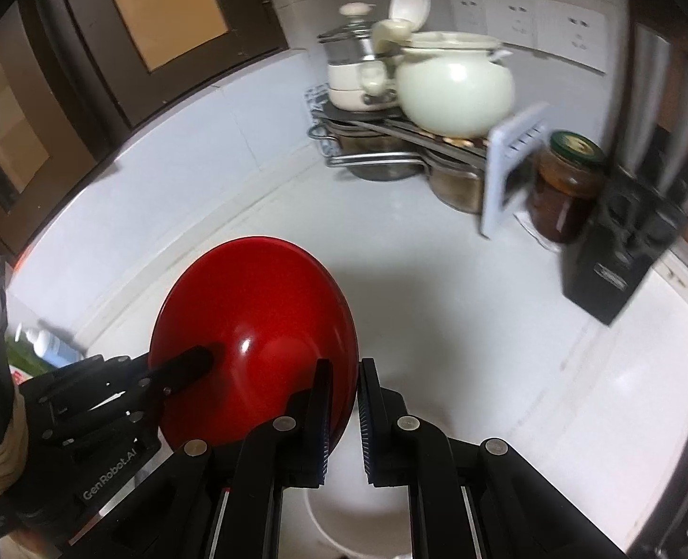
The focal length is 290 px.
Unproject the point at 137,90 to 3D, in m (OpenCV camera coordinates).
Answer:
(-0.345, -0.320, 0.318)

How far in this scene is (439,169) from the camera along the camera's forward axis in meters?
0.338

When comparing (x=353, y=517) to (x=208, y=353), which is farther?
(x=353, y=517)

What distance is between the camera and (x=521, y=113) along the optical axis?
0.785 feet

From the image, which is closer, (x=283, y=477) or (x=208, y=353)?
(x=283, y=477)

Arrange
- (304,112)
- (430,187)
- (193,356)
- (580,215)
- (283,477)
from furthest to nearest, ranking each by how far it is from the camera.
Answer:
(304,112) > (430,187) > (580,215) > (193,356) > (283,477)

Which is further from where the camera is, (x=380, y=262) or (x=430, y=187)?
(x=430, y=187)

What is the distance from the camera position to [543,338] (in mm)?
253

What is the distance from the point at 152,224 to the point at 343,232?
338 mm

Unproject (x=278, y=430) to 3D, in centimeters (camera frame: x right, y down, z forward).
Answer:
(-1.8, 4.2, 7.3)

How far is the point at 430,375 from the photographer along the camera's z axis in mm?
267

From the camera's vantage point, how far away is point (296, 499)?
21.8 centimetres

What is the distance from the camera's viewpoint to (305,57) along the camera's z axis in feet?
1.354

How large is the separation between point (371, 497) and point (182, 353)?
0.669 ft

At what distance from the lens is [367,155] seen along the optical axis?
41.5cm

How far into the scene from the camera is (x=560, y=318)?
10.21 inches

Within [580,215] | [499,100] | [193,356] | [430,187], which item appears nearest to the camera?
[193,356]

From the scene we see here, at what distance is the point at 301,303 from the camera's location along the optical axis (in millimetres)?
150

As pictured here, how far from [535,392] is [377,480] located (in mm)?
246

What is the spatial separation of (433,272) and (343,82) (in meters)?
0.303

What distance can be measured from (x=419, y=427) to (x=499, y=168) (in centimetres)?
27.2

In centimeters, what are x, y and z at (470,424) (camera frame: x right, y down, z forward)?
(11.7, 13.3, 22.7)

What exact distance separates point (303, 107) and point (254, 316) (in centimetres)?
47.0
